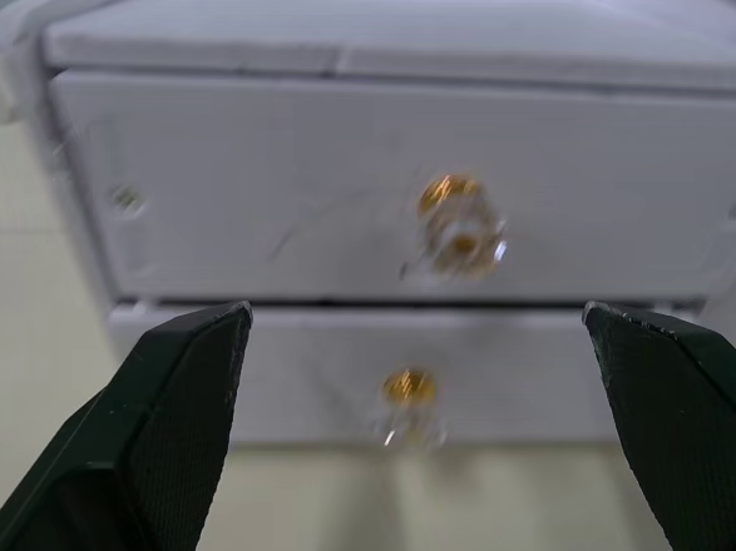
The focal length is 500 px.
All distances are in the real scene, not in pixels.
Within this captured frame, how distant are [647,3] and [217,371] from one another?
169 millimetres

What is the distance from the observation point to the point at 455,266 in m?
0.117

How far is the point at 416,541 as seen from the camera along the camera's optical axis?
0.140m

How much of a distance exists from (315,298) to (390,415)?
0.170 ft

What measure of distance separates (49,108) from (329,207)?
58 mm

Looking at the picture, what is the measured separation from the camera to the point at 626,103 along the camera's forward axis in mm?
101

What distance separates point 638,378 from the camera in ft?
0.270

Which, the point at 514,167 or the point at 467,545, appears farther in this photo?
the point at 467,545

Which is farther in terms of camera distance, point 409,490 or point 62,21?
point 409,490

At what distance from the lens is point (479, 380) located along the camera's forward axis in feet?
0.477

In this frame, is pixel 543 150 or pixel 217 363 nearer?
pixel 217 363

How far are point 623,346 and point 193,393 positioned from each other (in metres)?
0.073

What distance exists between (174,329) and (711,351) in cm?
7.9

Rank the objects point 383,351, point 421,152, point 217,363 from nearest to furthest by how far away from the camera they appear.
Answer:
point 217,363, point 421,152, point 383,351

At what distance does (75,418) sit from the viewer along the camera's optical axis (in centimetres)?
6.0

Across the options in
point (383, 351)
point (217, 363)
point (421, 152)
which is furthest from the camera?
point (383, 351)

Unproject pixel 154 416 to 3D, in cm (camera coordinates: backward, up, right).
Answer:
(-6.1, -1.7, -2.6)

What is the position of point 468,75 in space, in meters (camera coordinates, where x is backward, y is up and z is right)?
(-0.097, 0.039, 0.019)

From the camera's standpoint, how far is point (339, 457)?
15.9 centimetres

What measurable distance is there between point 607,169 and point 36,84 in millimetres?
116

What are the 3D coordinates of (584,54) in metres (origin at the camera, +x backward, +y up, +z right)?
(-0.098, 0.044, 0.043)

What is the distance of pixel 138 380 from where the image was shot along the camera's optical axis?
6.4 centimetres

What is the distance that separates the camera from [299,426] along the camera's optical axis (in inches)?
6.18
